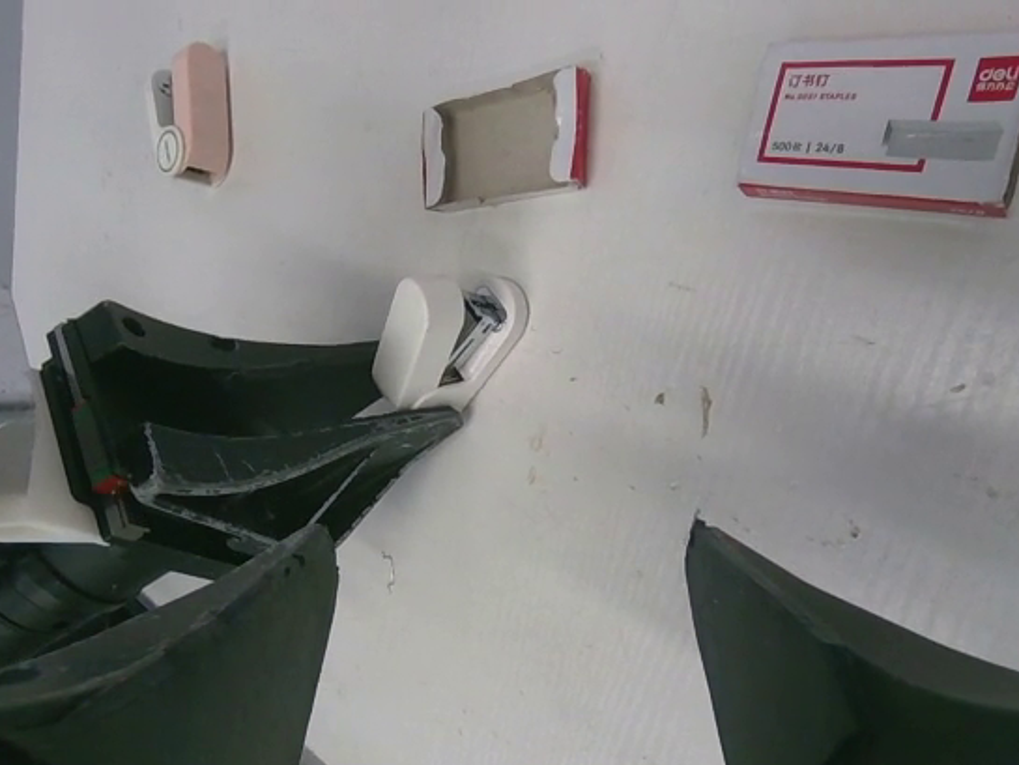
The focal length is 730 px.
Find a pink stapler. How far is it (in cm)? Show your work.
Pixel: (189, 94)
Edges: (186, 48), (194, 178)
Size in the image = sqrt((194 - 186)^2 + (178 - 48)^2) = 130 px
True size: about 6.3 cm
Distance from the camera = focal length * true size / size in the image = 730 * 6.3 / 130 = 35.4 cm
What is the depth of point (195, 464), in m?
0.214
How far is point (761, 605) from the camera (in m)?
0.106
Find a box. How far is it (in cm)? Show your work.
Pixel: (887, 122)
Edges: (890, 206), (904, 38)
Size in the image = sqrt((904 - 890)^2 + (206 - 38)^2) = 169 px
True size: about 4.1 cm
Distance from the camera = focal length * true size / size in the image = 730 * 4.1 / 169 = 17.7 cm
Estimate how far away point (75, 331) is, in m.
0.224
